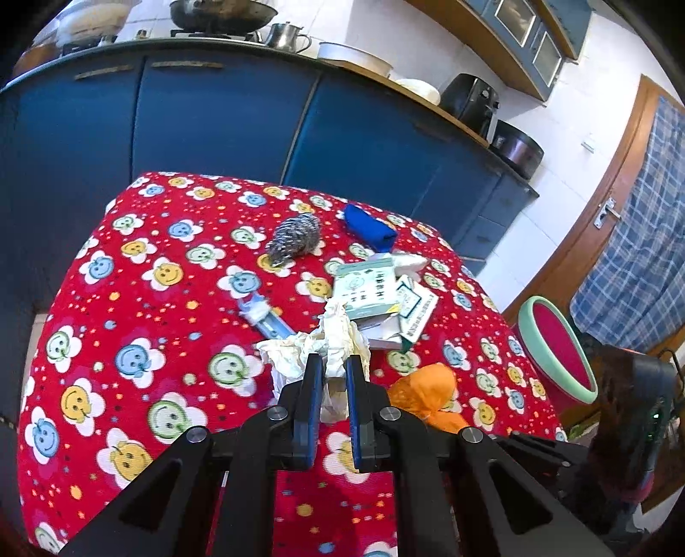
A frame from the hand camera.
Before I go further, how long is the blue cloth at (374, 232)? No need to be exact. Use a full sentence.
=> A ruler laid along the blue cloth at (374, 232) would read about 8 cm.
